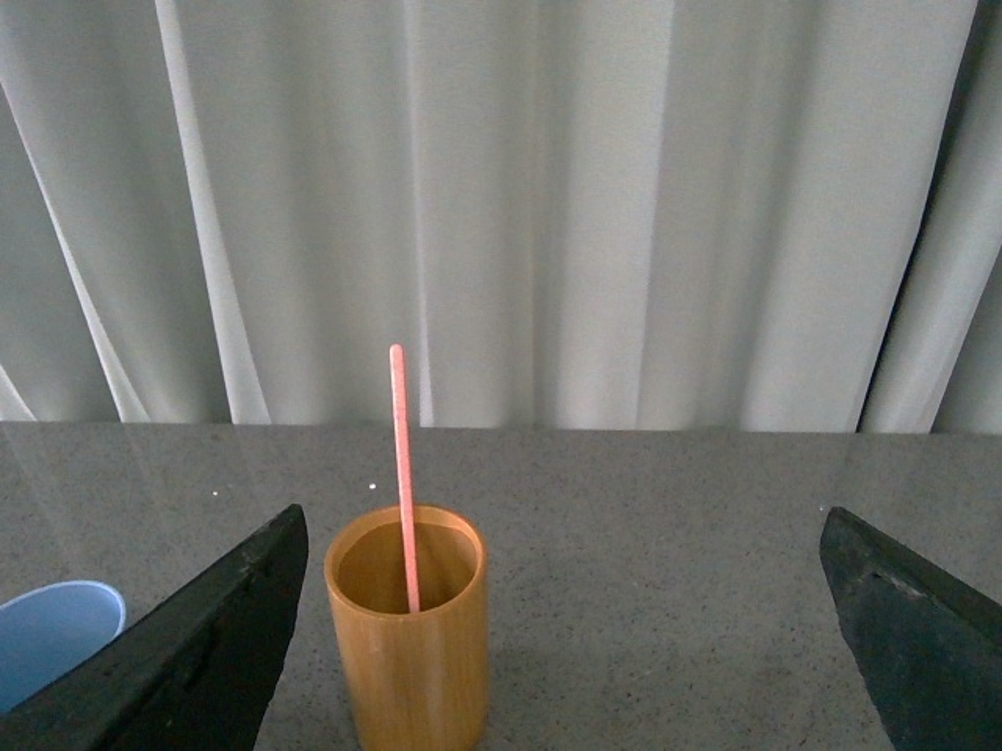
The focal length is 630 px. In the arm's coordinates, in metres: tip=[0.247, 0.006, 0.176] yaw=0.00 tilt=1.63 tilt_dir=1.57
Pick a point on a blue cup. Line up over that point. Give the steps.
Blue cup: pixel (47, 628)
Where the gripper would land: below the image
Offset right in the image ≈ -0.251 m
Offset up in the image ≈ 0.151 m
Image right, in the arm's axes = (cos(yaw), sin(yaw)) = (cos(0.00), sin(0.00)) = (1.000, 0.000)
Image up, in the arm's axes = (-sin(yaw), cos(yaw)) = (0.000, 1.000)
Move = offset right * image right + offset up * image up = -0.251 * (1.000, 0.000) + 0.151 * (0.000, 1.000) = (-0.251, 0.151) m
Goal = tip + move = (0.247, 0.006) + (-0.251, 0.151) = (-0.004, 0.157) m
Length of the move = sqrt((-0.251)^2 + 0.151^2) = 0.293 m
Lined up before the move (within 0.02 m)? 0.293 >= 0.02, so no
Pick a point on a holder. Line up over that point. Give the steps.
Holder: pixel (404, 659)
Where the gripper would land: below the image
Offset right in the image ≈ -0.058 m
Offset up in the image ≈ 0.121 m
Image right, in the arm's axes = (cos(yaw), sin(yaw)) = (cos(0.00), sin(0.00)) = (1.000, 0.000)
Image up, in the arm's axes = (-sin(yaw), cos(yaw)) = (0.000, 1.000)
Move = offset right * image right + offset up * image up = -0.058 * (1.000, 0.000) + 0.121 * (0.000, 1.000) = (-0.058, 0.121) m
Goal = tip + move = (0.247, 0.006) + (-0.058, 0.121) = (0.189, 0.127) m
Length of the move = sqrt((-0.058)^2 + 0.121^2) = 0.134 m
Lined up before the move (within 0.02 m)? 0.134 >= 0.02, so no
